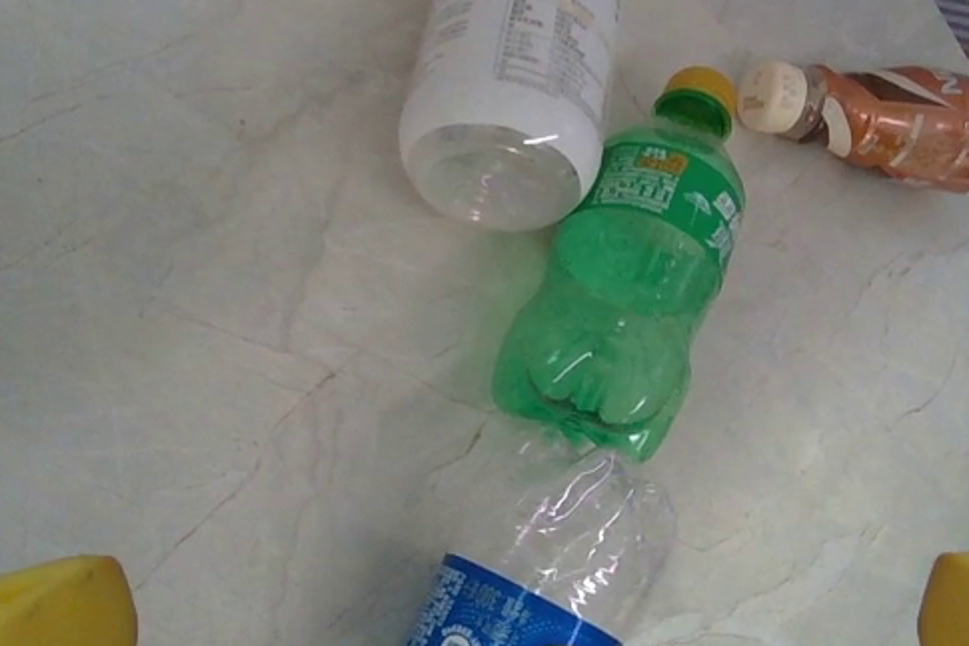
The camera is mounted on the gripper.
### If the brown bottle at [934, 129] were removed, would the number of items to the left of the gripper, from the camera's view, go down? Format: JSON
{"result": "no"}

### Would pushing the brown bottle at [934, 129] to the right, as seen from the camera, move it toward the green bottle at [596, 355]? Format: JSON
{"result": "no"}

